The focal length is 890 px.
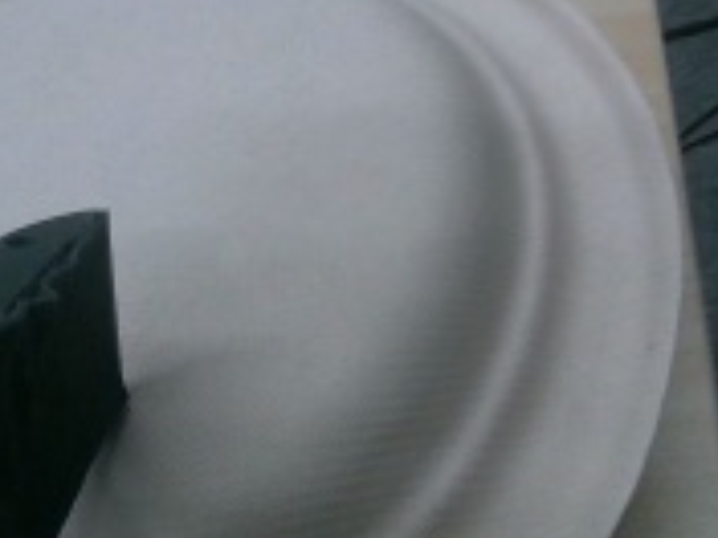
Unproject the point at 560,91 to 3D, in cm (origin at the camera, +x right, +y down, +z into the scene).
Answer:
(3.3, -3.0, 14.5)

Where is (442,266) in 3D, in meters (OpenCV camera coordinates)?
(0.010, 0.000, 0.105)

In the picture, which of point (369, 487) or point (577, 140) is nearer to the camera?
point (369, 487)

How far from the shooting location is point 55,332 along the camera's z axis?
0.277 ft

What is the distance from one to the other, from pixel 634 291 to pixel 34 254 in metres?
0.068

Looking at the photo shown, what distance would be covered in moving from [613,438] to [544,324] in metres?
0.016

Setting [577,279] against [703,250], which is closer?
[577,279]

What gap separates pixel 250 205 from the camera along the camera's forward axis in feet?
0.417

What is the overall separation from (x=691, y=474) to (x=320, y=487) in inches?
3.07

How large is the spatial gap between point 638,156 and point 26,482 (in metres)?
0.091

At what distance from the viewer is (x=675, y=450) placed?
0.485ft

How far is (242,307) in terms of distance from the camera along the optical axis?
11.1 centimetres

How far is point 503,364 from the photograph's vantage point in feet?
0.328

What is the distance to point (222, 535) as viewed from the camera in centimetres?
9.2

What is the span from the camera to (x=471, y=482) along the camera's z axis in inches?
3.68

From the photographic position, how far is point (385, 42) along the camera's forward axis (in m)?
0.151

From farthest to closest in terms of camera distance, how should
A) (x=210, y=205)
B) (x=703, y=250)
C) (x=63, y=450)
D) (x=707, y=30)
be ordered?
1. (x=707, y=30)
2. (x=703, y=250)
3. (x=210, y=205)
4. (x=63, y=450)

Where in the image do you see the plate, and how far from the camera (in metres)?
(214,209), 0.130 metres
